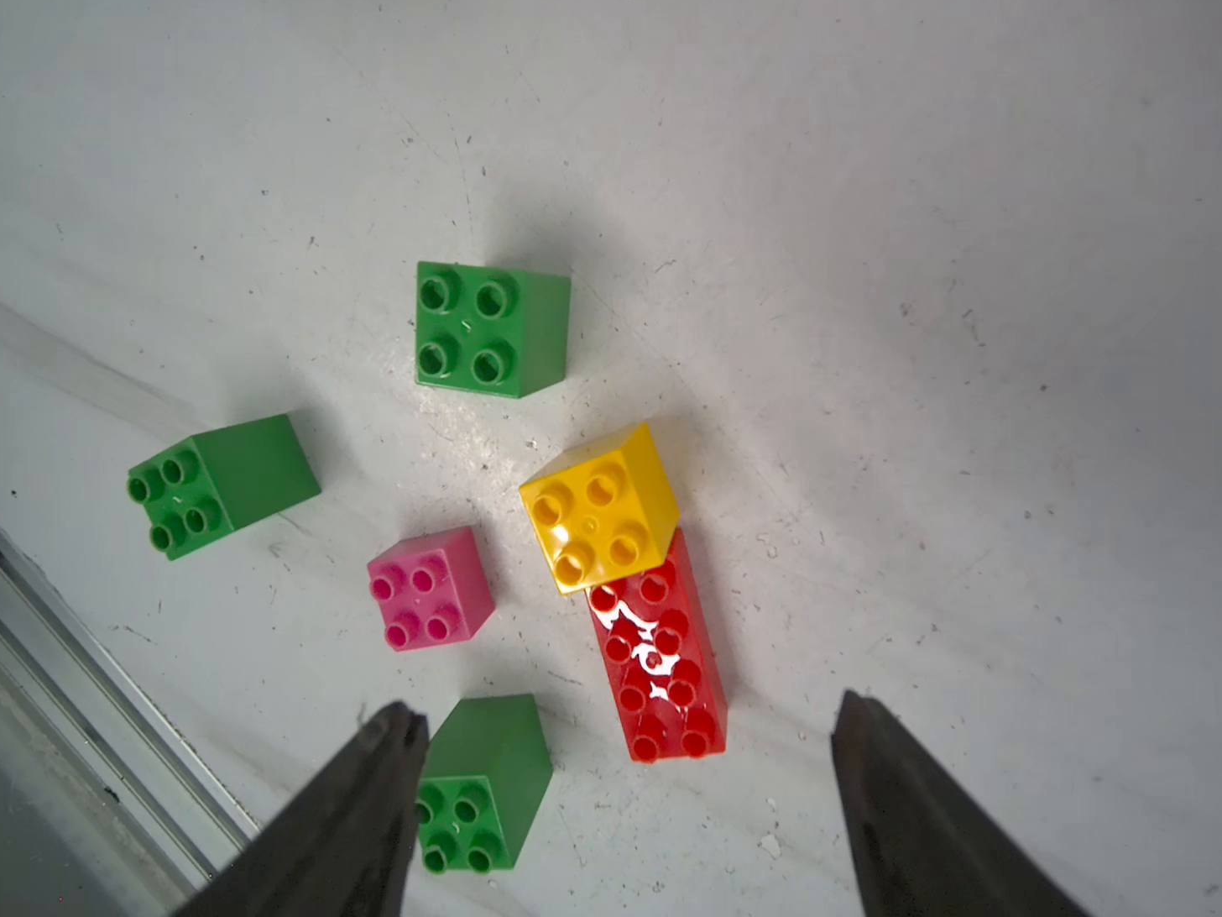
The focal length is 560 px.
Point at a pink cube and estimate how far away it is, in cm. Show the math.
Pixel: (426, 575)
Edges: (380, 605), (485, 576)
Apparent span = sqrt((485 - 380)^2 + (605 - 576)^2) = 109 px
Actual span ≈ 3.6 cm
Distance from the camera = focal length * actual span / apparent span = 560 * 3.6 / 109 = 18.5 cm
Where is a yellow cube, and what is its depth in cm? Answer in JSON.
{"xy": [600, 502], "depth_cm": 15.0}
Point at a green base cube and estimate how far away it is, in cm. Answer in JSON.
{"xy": [231, 474], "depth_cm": 18.5}
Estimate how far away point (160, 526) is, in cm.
18.0
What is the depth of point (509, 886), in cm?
22.5
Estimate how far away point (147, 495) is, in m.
0.18
